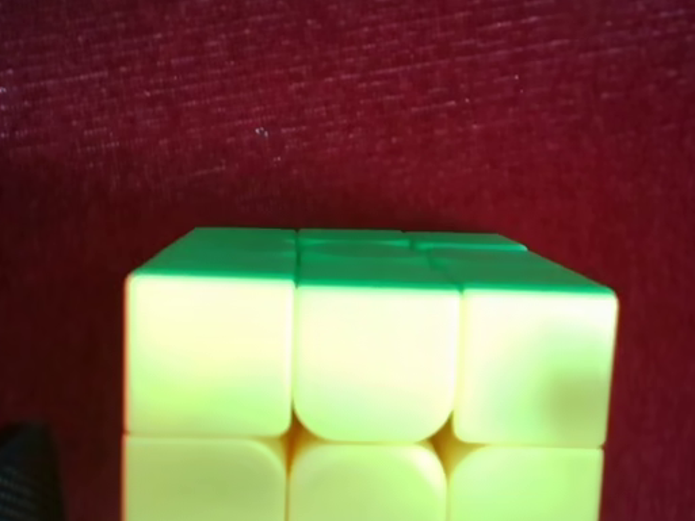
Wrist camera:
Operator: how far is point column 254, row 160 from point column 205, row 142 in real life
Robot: 0.3 inches
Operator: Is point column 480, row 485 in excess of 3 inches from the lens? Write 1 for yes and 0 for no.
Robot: 1
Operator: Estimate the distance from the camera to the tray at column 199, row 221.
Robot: not in view
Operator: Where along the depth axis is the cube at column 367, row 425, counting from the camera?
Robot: 4.0 inches
